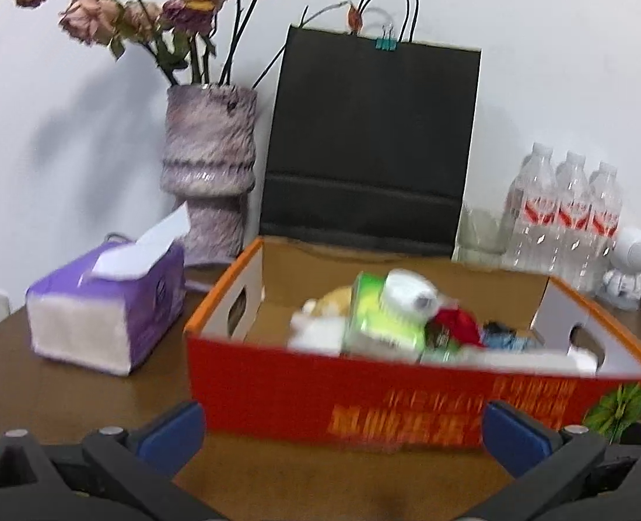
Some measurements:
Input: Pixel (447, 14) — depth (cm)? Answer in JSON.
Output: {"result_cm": 57.7}
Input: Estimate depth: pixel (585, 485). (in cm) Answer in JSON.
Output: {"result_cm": 7.2}
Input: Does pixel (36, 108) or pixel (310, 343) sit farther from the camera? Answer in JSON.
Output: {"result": "pixel (36, 108)"}
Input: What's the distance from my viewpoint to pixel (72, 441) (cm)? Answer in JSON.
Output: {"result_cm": 22.9}
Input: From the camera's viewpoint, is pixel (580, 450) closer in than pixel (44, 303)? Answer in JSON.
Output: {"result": true}
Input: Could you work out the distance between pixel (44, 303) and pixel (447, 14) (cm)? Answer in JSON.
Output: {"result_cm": 64.4}
